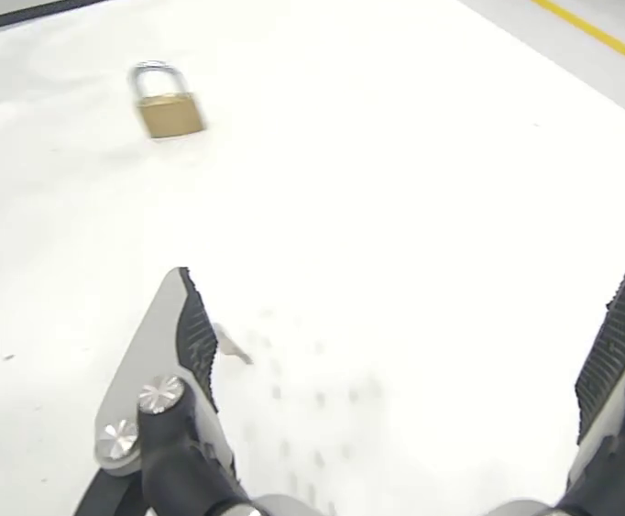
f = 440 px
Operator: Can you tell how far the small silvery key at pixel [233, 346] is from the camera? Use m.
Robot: The camera is 0.265 metres from the small silvery key at pixel [233, 346].
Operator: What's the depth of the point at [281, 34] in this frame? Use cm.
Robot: It's about 45.9 centimetres away.
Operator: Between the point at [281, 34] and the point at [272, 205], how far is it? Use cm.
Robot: About 23.9 centimetres apart.
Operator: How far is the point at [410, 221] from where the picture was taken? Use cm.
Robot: I'd say 30.4 centimetres.
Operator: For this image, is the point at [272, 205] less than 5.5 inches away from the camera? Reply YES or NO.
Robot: NO.
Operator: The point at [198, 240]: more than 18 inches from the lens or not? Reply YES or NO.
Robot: NO.
